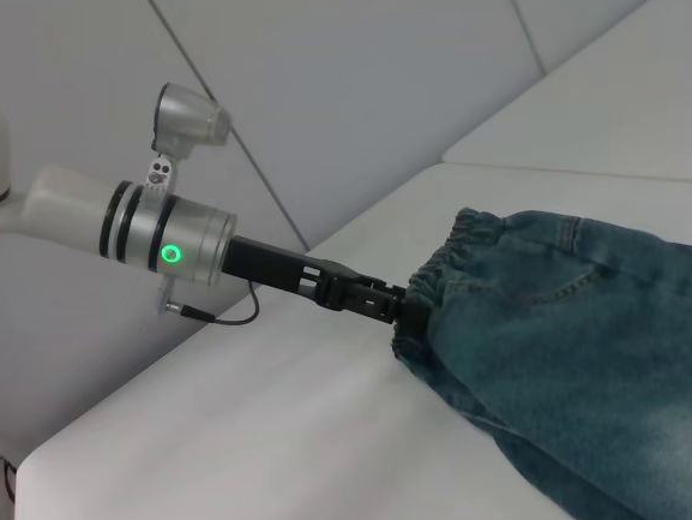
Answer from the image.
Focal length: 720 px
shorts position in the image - (579, 366)
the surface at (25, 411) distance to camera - 81.0 cm
